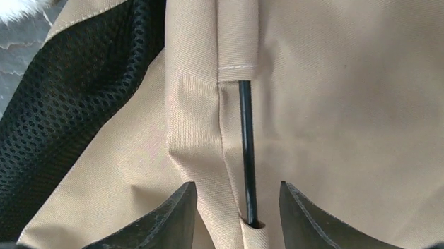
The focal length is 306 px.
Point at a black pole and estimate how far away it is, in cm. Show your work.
Pixel: (246, 148)
Endpoints: (244, 81), (254, 227)
Size in pixels = √((254 - 244)² + (227 - 81)²) = 146 px
Physical size ≈ 7.7 cm
Distance = focal length × physical size / size in pixels = 306 × 7.7 / 146 = 16.1 cm
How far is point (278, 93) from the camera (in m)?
0.189
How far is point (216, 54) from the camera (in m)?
0.149
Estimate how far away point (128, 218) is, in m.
0.269
